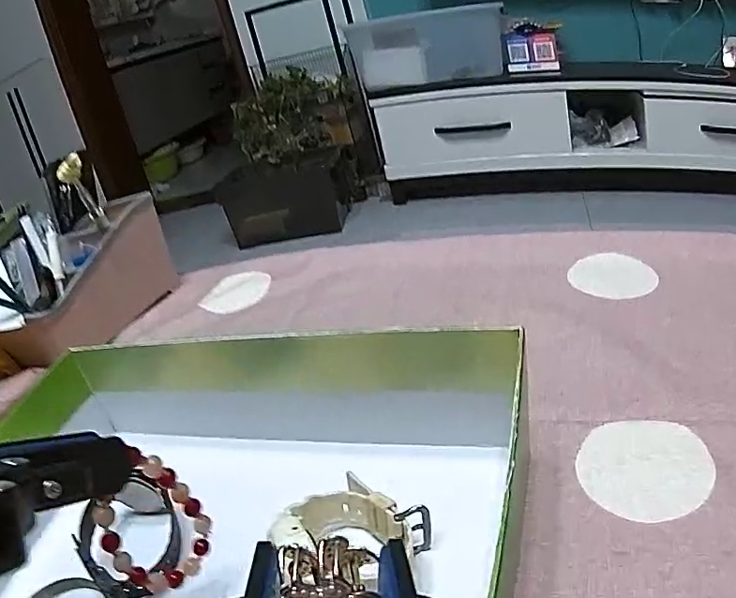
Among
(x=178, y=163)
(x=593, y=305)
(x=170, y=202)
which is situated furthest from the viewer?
(x=178, y=163)

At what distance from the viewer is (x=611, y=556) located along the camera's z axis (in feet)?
0.707

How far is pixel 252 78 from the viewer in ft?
6.946

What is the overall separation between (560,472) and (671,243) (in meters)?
0.285

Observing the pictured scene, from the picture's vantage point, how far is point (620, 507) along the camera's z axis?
0.237 m

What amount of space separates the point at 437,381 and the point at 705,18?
2025 millimetres

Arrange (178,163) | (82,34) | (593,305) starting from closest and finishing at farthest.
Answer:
(593,305) → (82,34) → (178,163)

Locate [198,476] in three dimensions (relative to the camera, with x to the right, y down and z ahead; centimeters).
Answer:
(-9.8, 10.0, 31.0)

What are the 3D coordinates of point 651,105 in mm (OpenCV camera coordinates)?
(847, -619, 1534)

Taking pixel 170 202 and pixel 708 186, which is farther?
pixel 170 202

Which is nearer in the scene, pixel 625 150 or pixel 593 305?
pixel 593 305

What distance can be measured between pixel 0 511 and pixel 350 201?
6.421 feet

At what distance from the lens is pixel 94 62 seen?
2.432m

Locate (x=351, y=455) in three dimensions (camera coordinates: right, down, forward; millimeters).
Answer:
(-9, 83, 302)

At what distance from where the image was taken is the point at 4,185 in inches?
105.49

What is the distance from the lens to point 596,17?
5.643ft

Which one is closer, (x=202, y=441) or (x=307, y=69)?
(x=202, y=441)

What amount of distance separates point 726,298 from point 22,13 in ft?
9.582

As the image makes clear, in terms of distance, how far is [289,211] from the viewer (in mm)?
1845

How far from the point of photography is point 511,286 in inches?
17.01

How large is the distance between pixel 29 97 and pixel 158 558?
286.4 centimetres

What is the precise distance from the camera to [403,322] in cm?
42.0

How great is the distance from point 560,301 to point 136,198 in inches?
16.21
